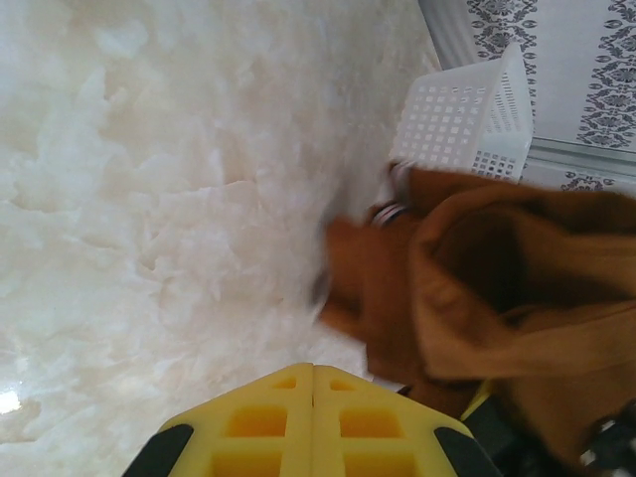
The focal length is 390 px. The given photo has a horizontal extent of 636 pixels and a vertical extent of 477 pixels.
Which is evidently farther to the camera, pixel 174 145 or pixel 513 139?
pixel 513 139

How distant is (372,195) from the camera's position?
1.517 ft

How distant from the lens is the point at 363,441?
0.061m

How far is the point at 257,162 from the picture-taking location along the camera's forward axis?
29.0 centimetres

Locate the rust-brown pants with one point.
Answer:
(507, 288)

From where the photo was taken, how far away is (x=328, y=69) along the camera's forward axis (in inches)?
12.70

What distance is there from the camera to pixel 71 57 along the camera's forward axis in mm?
172

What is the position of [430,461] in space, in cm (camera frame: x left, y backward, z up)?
(-1.7, -5.6, -3.2)

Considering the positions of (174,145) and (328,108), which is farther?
(328,108)

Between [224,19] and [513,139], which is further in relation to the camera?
[513,139]

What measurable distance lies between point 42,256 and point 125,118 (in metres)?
0.080

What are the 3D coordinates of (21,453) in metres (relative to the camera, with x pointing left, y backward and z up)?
(0.156, -0.209, -0.114)

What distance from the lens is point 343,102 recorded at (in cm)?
35.6

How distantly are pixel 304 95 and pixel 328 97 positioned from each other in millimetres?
33

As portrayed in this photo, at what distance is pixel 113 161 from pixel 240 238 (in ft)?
0.382

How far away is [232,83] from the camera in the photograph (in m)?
0.248

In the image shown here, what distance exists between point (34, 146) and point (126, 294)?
9.7 cm

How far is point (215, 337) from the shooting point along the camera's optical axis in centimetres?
31.0
